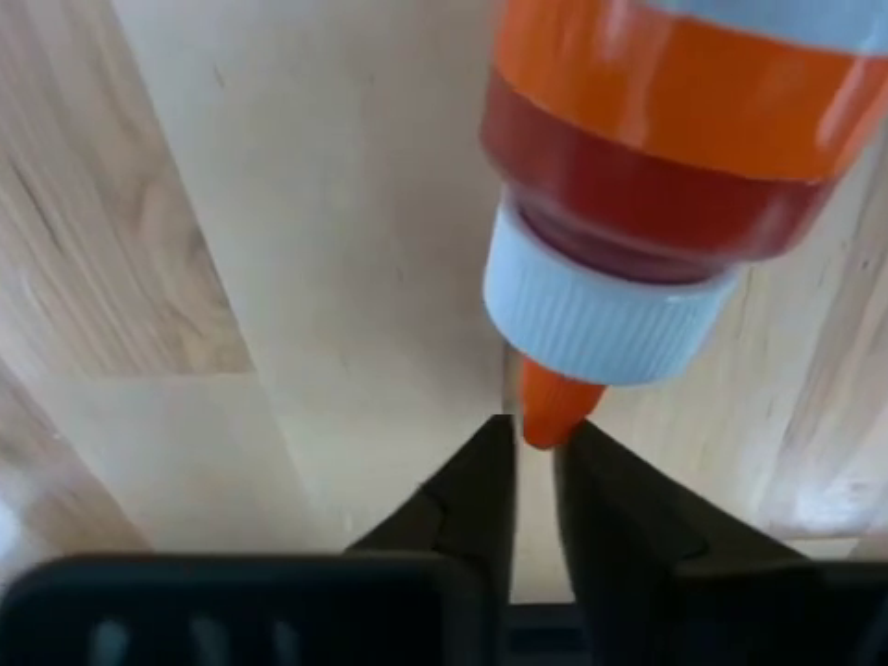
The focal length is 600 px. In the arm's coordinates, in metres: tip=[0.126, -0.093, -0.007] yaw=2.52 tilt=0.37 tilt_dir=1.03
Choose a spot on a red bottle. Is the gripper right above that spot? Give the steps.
Red bottle: at (694, 137)
Where the gripper would land: (533, 404)
Gap right in the picture ≈ 0.009 m
Gap up in the picture ≈ 0.064 m
Picture right, in the arm's axes = (cos(yaw), sin(yaw)) = (cos(2.52), sin(2.52)) = (-0.813, 0.582)
Picture up, in the arm's axes = (-sin(yaw), cos(yaw)) = (-0.582, -0.813)
Move = gap right · picture right + gap up · picture up = 0.009 · (-0.813, 0.582) + 0.064 · (-0.582, -0.813) = (-0.045, -0.047) m
Target = tip + move = (0.126, -0.093) + (-0.045, -0.047) = (0.081, -0.140) m
Distance to move = √((-0.045)² + (-0.047)²) = 0.065 m
Lined up (within 0.02 m)? 0.065 ≥ 0.02, so no
